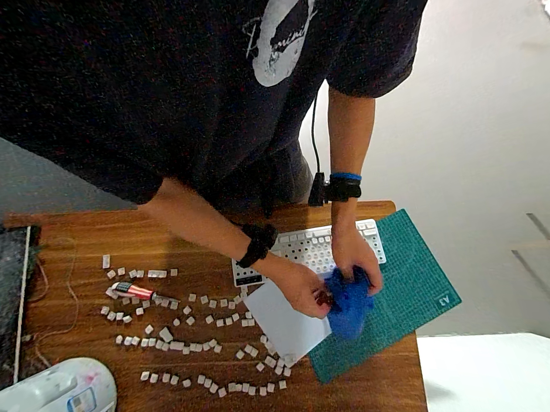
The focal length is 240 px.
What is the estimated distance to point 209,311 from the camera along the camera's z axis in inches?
25.93

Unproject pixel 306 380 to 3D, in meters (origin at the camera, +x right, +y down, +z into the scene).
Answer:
(0.081, 0.453, 0.618)

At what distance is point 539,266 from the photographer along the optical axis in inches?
57.63

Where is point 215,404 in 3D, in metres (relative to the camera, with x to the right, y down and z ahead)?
(-0.152, 0.506, 0.608)

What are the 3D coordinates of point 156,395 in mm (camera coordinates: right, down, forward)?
(-307, 491, 617)

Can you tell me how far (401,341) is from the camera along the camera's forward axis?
25.45 inches

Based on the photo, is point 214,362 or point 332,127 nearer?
point 332,127

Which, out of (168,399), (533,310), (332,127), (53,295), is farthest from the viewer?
(533,310)

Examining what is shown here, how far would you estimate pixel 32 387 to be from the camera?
482 millimetres

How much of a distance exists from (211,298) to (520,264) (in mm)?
1954

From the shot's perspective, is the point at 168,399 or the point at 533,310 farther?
the point at 533,310

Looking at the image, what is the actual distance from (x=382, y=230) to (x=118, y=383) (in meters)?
0.834

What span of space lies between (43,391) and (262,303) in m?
0.485

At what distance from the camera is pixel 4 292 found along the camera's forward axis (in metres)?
0.712

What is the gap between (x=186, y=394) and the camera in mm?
615

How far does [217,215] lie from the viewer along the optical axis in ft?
1.363

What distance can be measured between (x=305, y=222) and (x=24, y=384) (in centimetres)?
71.8

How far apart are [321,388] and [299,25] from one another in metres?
0.759

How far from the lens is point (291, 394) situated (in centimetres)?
61.5

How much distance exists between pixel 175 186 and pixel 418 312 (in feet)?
2.265

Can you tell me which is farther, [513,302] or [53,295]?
[513,302]

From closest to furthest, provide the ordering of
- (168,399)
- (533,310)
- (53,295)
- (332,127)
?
(332,127)
(168,399)
(53,295)
(533,310)

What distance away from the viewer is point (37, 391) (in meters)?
0.479
